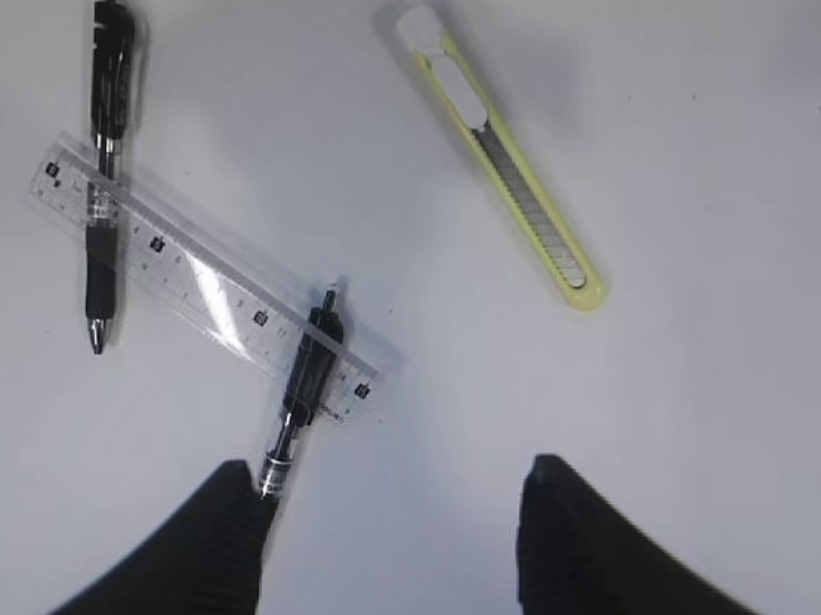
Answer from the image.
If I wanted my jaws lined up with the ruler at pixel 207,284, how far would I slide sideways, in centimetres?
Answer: Left: 7 centimetres.
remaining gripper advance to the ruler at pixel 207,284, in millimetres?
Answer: 173 millimetres.
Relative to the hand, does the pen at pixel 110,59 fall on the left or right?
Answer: Left.
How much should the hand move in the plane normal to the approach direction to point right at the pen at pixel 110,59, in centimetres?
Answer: Left: 10 centimetres and up: 5 centimetres.
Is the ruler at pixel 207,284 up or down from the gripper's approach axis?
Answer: Down.
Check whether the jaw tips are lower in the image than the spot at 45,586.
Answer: No.
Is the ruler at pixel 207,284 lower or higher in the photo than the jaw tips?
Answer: Higher.
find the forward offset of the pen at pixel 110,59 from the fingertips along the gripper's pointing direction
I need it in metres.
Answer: 0.20 metres.
